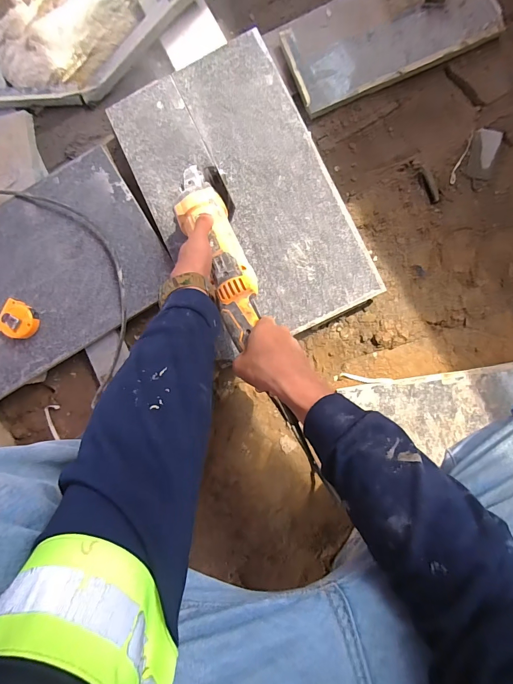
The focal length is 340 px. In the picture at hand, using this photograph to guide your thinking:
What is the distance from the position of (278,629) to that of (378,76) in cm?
75.6

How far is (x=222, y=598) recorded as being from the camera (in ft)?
0.881

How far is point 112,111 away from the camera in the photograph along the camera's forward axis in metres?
0.590

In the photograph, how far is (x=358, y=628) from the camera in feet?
0.841

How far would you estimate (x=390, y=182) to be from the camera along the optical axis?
22.82 inches

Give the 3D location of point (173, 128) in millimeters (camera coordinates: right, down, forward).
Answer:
(-141, -363, 583)

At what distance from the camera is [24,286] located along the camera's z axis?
0.602 meters

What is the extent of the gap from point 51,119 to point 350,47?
55.7 cm

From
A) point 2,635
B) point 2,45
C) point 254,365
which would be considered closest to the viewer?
point 2,635

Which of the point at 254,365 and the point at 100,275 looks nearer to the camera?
the point at 254,365

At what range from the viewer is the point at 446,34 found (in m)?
0.562

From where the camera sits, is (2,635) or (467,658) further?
(467,658)

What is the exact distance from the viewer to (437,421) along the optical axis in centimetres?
55.2

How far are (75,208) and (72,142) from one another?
16.2 centimetres

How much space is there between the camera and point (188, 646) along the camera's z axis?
22.8 centimetres

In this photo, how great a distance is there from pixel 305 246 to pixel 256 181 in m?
0.137

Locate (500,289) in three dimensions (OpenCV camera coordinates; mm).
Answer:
(410, -89, 575)

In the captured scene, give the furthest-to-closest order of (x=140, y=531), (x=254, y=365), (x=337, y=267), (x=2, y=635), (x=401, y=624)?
(x=337, y=267) → (x=254, y=365) → (x=401, y=624) → (x=140, y=531) → (x=2, y=635)

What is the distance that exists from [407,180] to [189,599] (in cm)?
64.2

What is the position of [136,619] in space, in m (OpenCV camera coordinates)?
(-0.061, 0.141, 0.174)

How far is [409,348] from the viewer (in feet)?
1.884

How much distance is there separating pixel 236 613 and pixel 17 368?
0.551m
